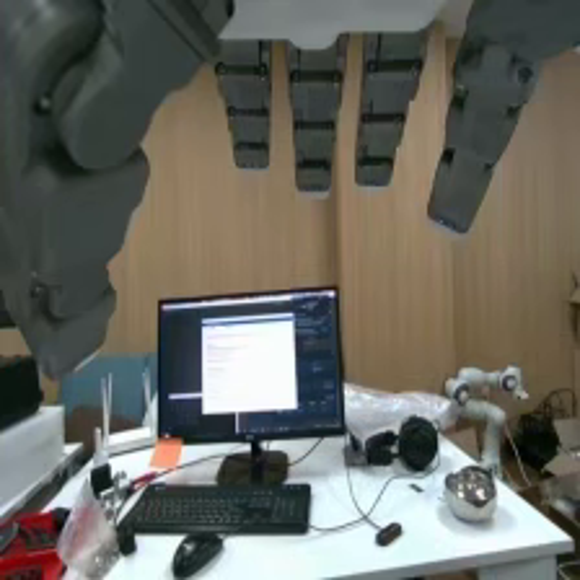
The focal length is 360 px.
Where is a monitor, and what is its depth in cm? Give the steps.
Pixel: (252, 368)
Edge pixels: (159, 382), (340, 372)
Size in pixels = sqrt((340 - 159)**2 + (382 - 372)**2) = 181 px
True size ~ 52.7 cm
Distance = focal length * true size / size in pixels = 360 * 52.7 / 181 = 104.8 cm
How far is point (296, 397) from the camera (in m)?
1.015
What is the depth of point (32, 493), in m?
1.019
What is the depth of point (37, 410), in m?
1.102
